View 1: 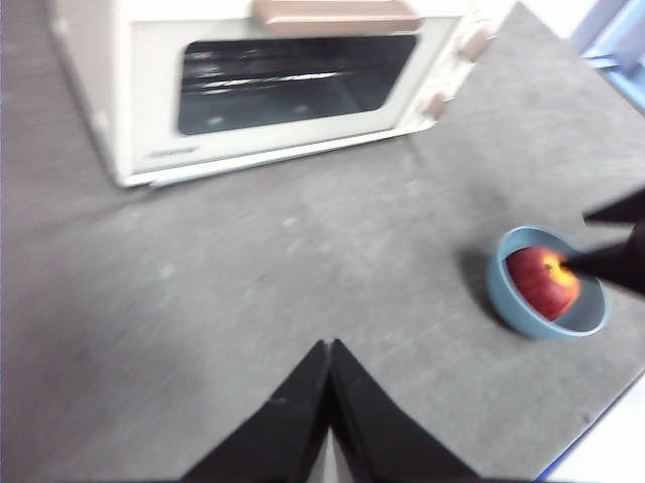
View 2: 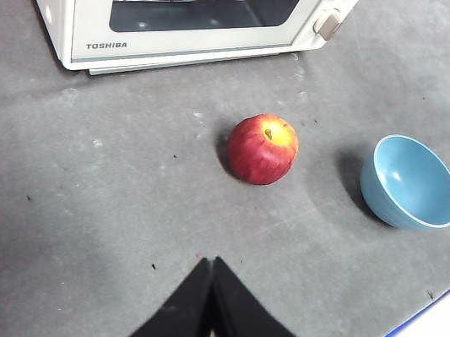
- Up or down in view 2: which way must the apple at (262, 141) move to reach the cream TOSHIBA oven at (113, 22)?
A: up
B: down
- A
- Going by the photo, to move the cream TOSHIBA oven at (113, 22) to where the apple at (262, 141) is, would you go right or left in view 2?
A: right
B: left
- A
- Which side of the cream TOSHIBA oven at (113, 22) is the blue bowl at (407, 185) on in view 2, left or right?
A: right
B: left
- A
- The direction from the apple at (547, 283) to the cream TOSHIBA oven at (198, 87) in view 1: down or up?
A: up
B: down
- A
